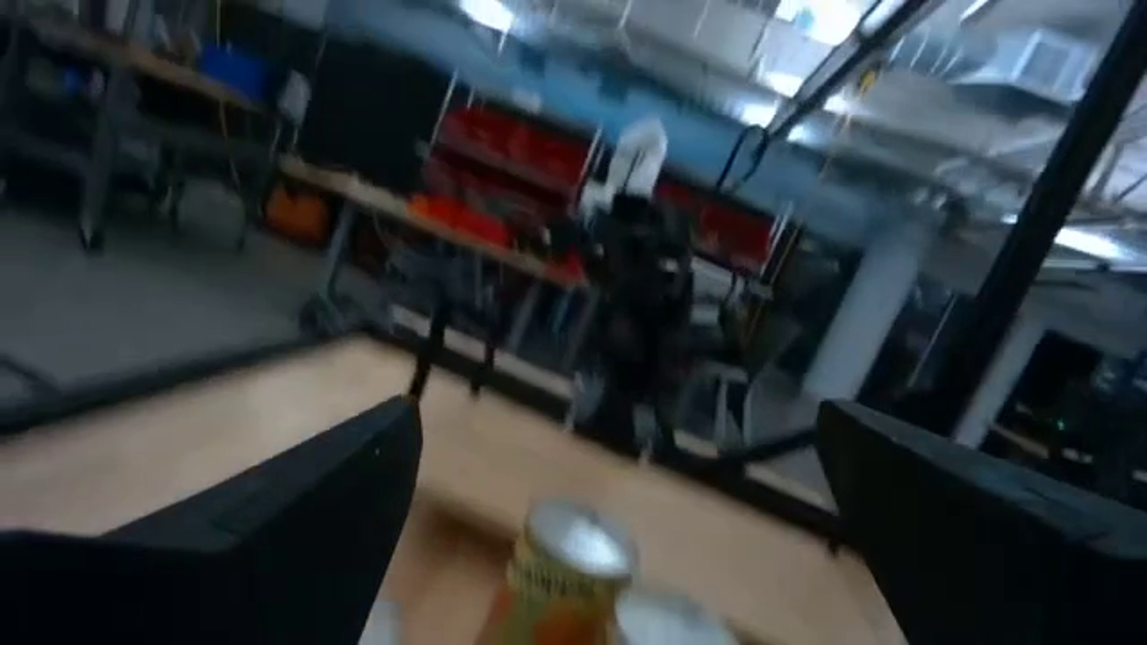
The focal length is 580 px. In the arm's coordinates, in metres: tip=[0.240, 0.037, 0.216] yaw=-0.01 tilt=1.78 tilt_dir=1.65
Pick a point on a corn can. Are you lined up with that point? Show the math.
Corn can: at (658, 619)
Spot straight below the gripper: below the picture
Gap right in the picture ≈ 0.085 m
Gap up in the picture ≈ 0.165 m
Picture right, in the arm's axes = (cos(yaw), sin(yaw)) = (cos(-0.01), sin(-0.01)) = (1.000, -0.010)
Picture up, in the arm's axes = (-sin(yaw), cos(yaw)) = (0.010, 1.000)
Move = gap right × picture right + gap up × picture up = 0.085 × (1.000, -0.010) + 0.165 × (0.010, 1.000) = (0.087, 0.164) m
New position = tip + move = (0.240, 0.037) + (0.087, 0.164) = (0.327, 0.201) m
Length of the move = √(0.087² + 0.164²) = 0.186 m
Lined up (within 0.02 m)? 0.186 ≥ 0.02, so no
